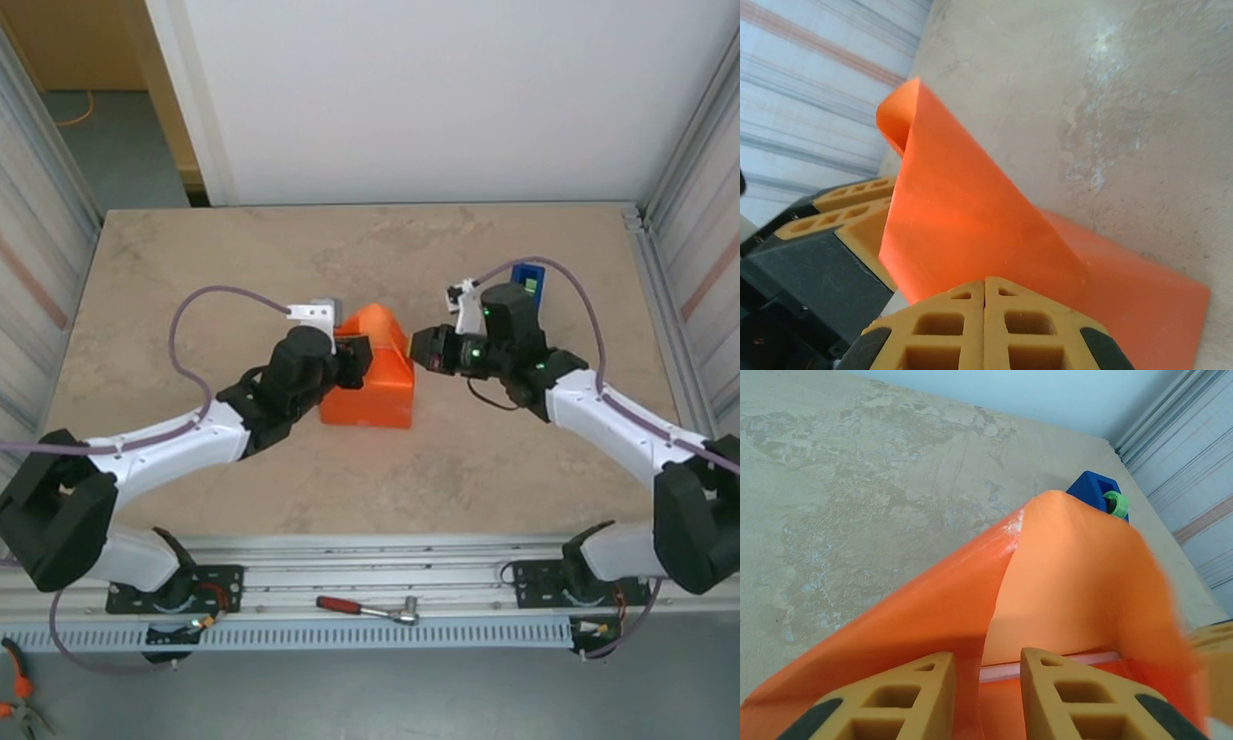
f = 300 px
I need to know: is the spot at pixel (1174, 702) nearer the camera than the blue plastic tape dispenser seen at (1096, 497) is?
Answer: yes
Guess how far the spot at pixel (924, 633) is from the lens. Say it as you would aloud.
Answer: eighty-three millimetres
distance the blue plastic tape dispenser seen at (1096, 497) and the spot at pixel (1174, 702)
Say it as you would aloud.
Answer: three hundred sixteen millimetres
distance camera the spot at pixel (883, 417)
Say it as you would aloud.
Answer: three hundred ninety-nine millimetres
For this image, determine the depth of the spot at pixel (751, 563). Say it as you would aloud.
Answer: two hundred thirty-three millimetres
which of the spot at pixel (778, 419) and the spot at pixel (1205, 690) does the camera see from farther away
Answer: the spot at pixel (778, 419)
